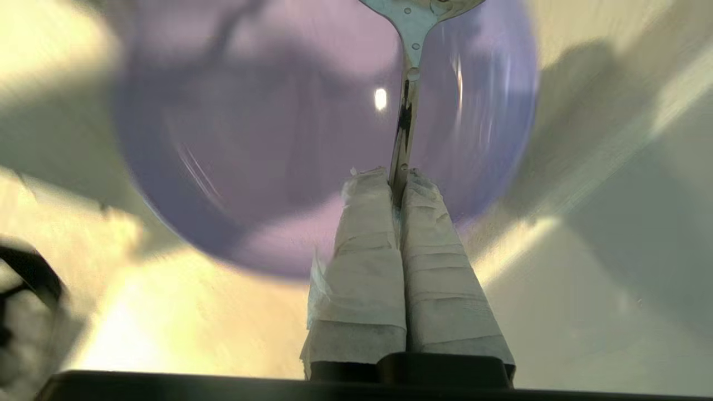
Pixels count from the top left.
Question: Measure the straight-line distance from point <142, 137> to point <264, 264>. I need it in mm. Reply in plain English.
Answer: The segment joining point <142, 137> and point <264, 264> has a length of 98mm.

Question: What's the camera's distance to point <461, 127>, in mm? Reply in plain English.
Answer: From where the picture was taken, point <461, 127> is about 207mm away.

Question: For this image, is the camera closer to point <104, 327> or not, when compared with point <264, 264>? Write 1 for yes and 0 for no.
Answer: 0

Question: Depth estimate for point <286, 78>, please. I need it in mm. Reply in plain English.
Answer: The distance from the camera to point <286, 78> comes out to 186mm.

